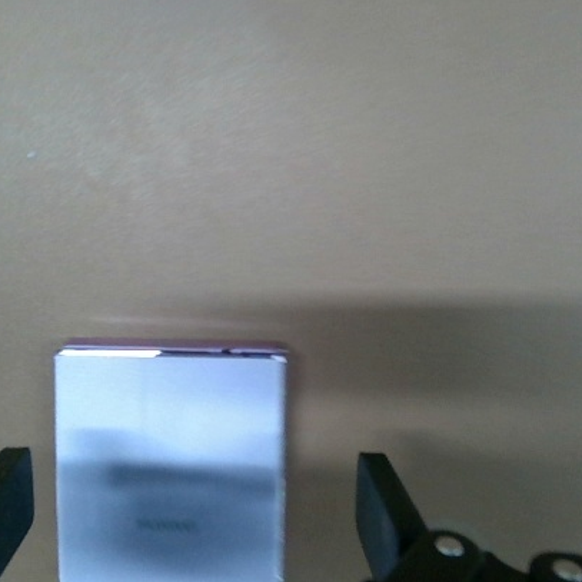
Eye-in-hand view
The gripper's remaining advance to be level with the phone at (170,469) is 17 millimeters.
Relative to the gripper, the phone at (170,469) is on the left.
